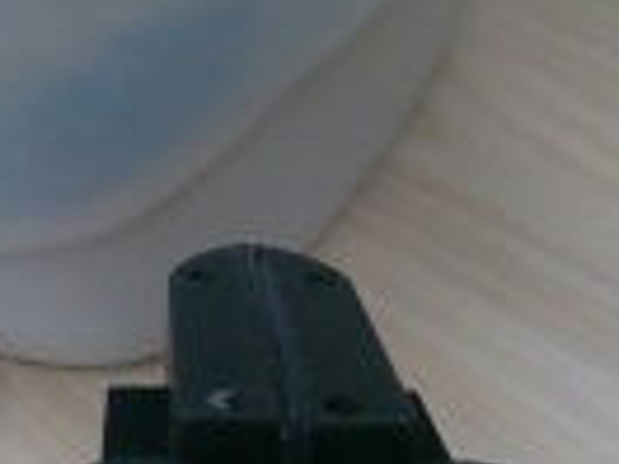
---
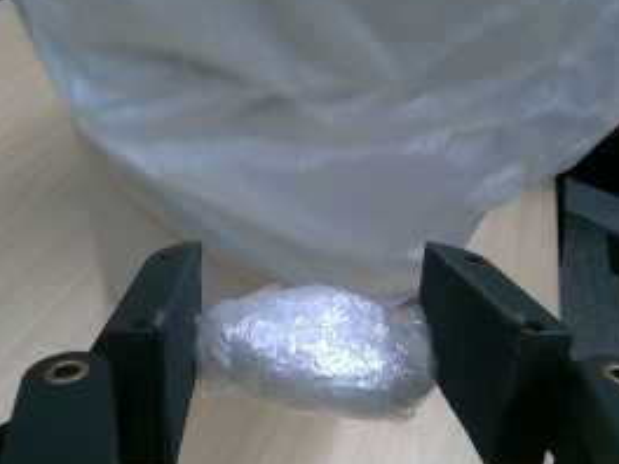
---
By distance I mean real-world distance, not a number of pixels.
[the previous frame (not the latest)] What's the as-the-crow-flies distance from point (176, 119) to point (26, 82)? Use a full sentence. Measured point to point, point (176, 119) and point (26, 82) are 2.3 centimeters apart.
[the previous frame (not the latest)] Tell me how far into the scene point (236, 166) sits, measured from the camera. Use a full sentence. The camera is separated from point (236, 166) by 17.8 centimeters.
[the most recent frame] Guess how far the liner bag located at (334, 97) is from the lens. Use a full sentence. The camera sees the liner bag located at (334, 97) at a depth of 16.5 centimeters.
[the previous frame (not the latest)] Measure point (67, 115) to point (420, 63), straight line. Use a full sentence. A straight line from point (67, 115) to point (420, 63) would be 12.4 centimeters long.
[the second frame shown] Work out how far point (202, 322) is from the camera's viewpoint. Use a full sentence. Point (202, 322) has a depth from the camera of 8.5 centimeters.
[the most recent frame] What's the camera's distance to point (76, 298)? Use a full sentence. The camera's distance to point (76, 298) comes out to 28.1 centimeters.
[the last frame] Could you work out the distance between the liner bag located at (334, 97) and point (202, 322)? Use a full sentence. A straight line from the liner bag located at (334, 97) to point (202, 322) would be 10.2 centimeters long.
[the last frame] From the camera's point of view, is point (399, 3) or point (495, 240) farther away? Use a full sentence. Comparing how far point (495, 240) and point (399, 3) are from the camera, the farther is point (495, 240).
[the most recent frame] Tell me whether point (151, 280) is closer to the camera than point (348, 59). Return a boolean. true
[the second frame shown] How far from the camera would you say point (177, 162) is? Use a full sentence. The camera sees point (177, 162) at a depth of 17.7 centimeters.
